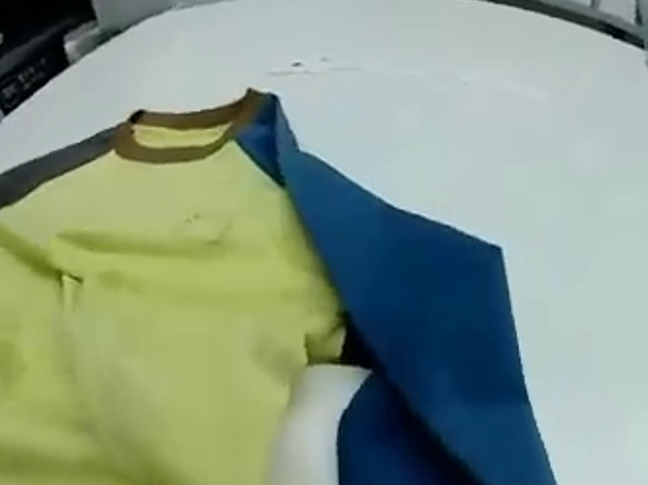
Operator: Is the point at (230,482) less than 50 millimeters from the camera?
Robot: No
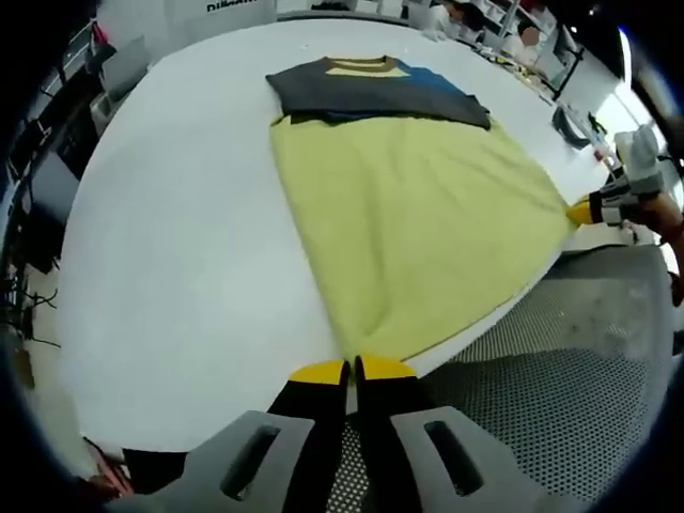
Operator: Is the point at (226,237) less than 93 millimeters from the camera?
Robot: No
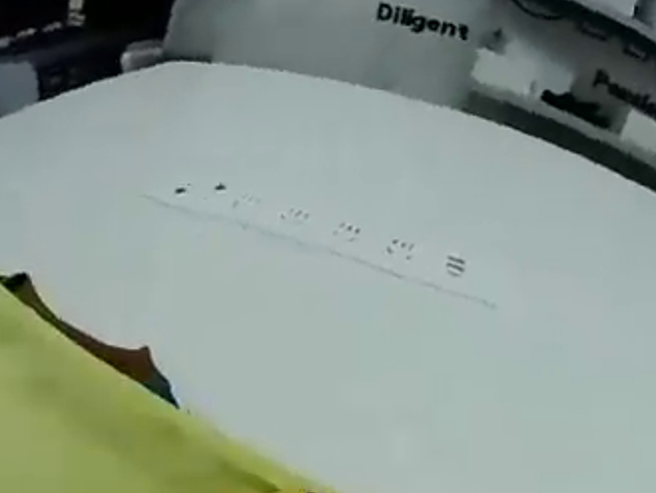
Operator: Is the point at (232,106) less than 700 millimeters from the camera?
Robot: Yes
